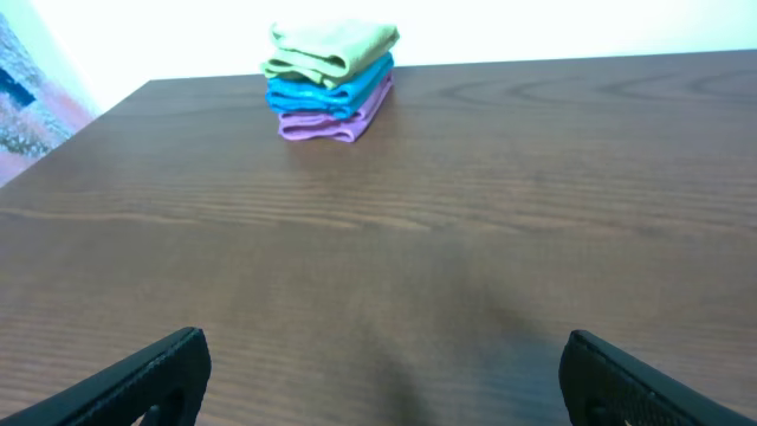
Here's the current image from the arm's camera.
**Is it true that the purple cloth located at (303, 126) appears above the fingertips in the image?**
Yes.

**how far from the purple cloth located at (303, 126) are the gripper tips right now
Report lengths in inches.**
15.4 in away.

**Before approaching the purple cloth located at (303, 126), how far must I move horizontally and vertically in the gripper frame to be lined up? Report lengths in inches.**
Aligning the claw with the purple cloth located at (303, 126) in gripper coordinates takes 3.6 in to the left and 1.3 in down.

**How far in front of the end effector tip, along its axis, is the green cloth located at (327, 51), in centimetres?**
Looks like 36.4 cm.

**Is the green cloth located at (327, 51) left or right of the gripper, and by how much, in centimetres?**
Roughly 5.7 cm to the left for the green cloth located at (327, 51).

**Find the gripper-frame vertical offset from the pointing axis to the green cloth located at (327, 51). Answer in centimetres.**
The gripper's vertical error to the green cloth located at (327, 51), expressed in its own frame, is 4.8 cm up.

